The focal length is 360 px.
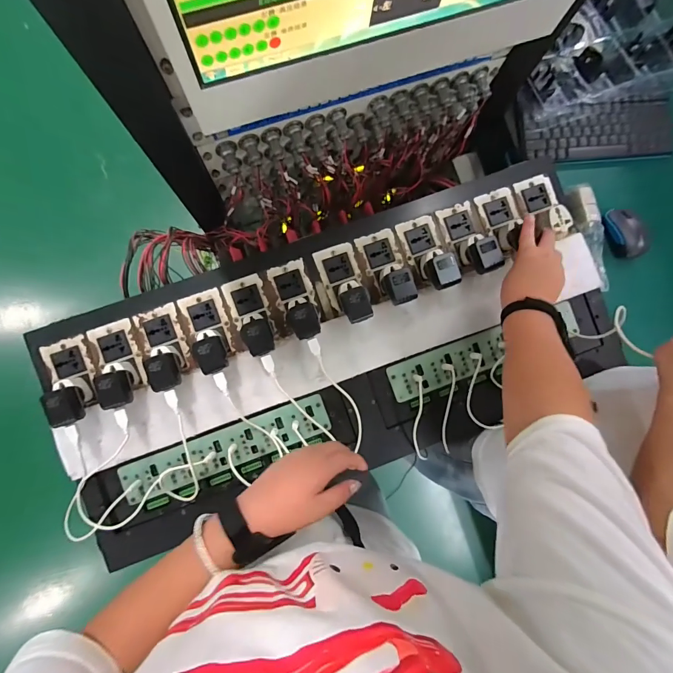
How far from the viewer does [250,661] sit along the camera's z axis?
0.22 m

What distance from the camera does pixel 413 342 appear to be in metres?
0.57

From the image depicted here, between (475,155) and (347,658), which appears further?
(475,155)

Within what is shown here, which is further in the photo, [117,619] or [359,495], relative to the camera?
[359,495]

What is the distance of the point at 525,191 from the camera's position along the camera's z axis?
1.957 feet

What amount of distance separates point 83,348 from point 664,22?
46.36 inches

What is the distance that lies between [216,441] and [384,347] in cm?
29.9

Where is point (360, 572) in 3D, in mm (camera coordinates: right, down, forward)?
(20, 200, 306)

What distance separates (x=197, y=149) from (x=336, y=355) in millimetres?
352

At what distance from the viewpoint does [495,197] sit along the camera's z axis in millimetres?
591

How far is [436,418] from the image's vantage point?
23.08 inches

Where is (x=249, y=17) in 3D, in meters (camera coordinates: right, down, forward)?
(-0.072, -0.265, 0.298)

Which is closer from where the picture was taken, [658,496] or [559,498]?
[559,498]

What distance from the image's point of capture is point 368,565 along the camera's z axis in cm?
31.1

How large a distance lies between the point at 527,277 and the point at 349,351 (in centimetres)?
27.4

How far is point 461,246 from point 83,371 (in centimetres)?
61.7

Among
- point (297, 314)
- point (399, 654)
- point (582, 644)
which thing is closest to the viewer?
point (582, 644)

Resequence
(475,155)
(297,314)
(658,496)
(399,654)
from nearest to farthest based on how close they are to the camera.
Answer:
(399,654) < (658,496) < (297,314) < (475,155)

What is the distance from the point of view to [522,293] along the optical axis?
49.8 centimetres

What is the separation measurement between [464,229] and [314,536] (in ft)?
1.63

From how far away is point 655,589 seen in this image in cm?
20.0

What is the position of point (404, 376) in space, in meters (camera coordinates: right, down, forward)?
(0.108, 0.065, 0.575)

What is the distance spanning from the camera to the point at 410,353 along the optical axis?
57.0 cm
